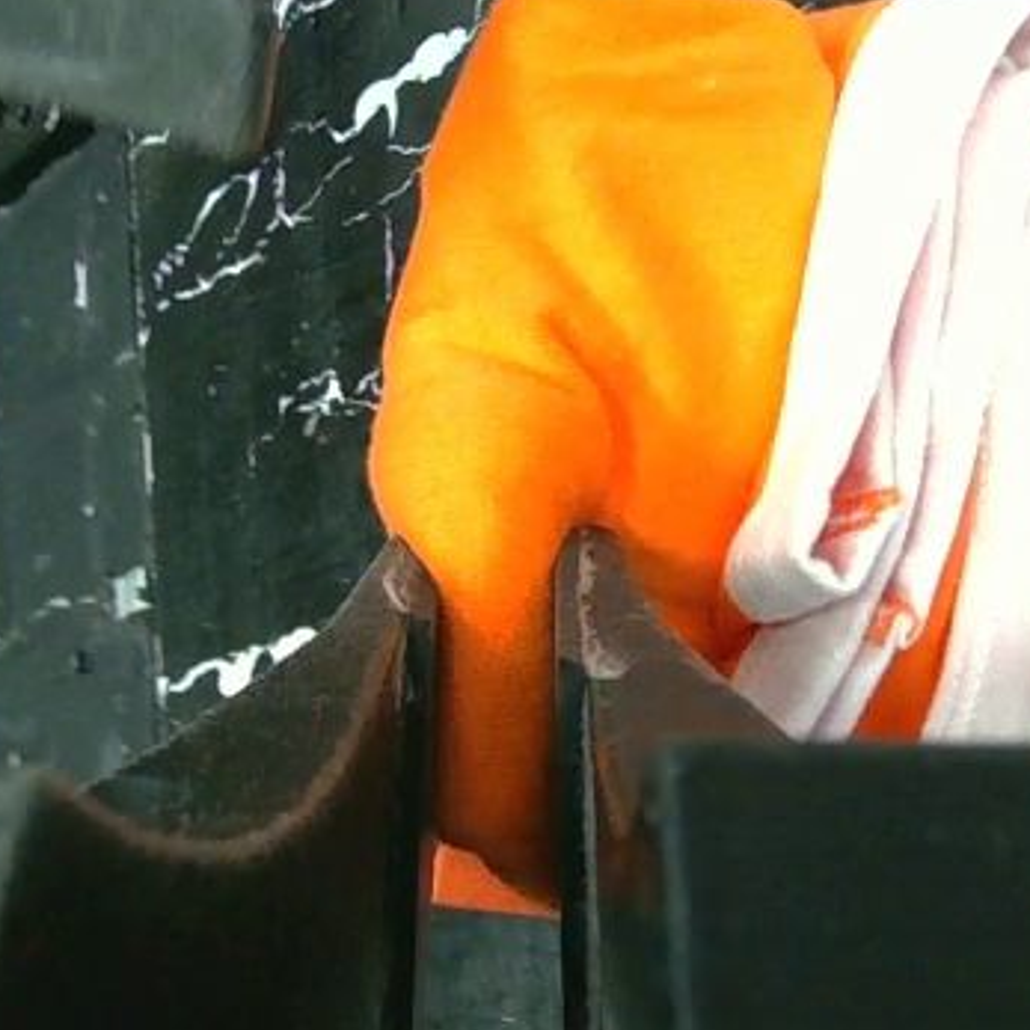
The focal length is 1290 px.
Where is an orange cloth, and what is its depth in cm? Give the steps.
Position in the image: (586, 357)
Edge pixels: (384, 390), (762, 470)
Apparent size = √((762 - 384)² + (470 - 390)²) = 386 px
Physical size ≈ 4.1 cm
Distance from the camera = focal length · physical size / apparent size = 1290 · 4.1 / 386 = 13.7 cm
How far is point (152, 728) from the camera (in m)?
0.247
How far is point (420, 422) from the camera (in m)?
0.132
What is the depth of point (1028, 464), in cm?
13.3
